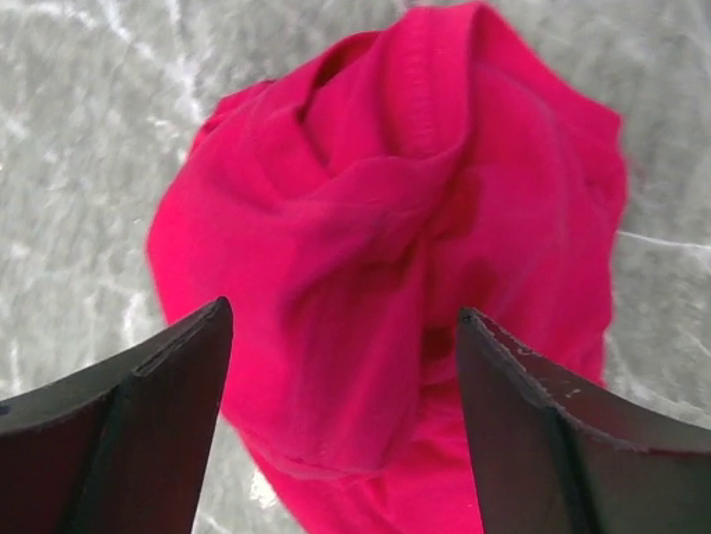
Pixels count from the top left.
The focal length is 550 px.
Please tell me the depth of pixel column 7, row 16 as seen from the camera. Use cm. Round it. 30 cm.
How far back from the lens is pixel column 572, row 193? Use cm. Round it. 20 cm.
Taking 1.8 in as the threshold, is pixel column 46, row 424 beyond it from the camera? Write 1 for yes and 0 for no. 1
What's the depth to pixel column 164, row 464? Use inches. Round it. 4 in.
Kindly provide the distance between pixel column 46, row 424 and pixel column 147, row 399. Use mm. 27 mm.
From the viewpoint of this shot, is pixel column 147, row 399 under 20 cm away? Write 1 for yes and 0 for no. 1
